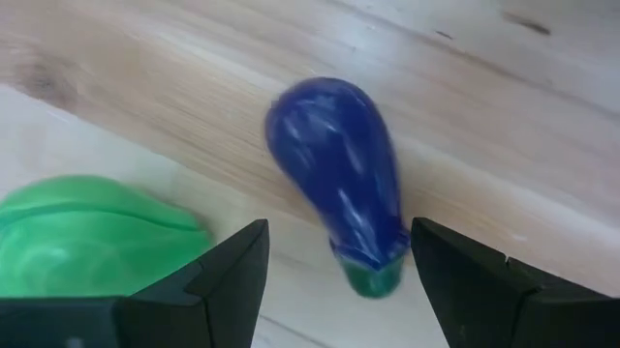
Question: Is the width of the purple eggplant toy at 338,193 too great for fingers that open to 2.1 inches?
[A] Yes
[B] No
Answer: B

Question: With the green toy at 87,237 as the reference, is the purple eggplant toy at 338,193 to its left or right in the image?
[A] left
[B] right
Answer: B

